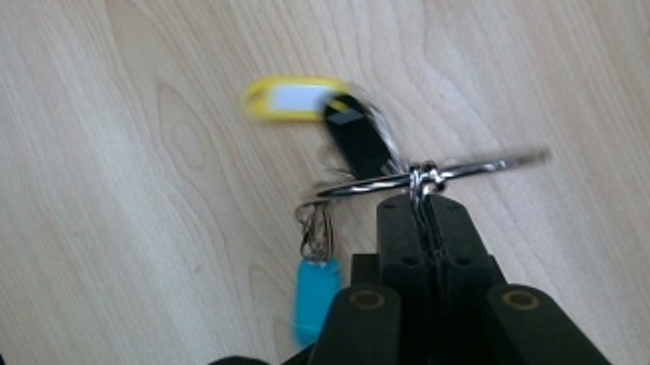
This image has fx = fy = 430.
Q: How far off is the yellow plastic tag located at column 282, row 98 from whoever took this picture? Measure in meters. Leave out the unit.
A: 0.200
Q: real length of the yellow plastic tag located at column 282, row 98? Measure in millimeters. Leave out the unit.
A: 40
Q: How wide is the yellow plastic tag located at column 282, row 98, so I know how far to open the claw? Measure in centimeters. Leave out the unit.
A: 1.9
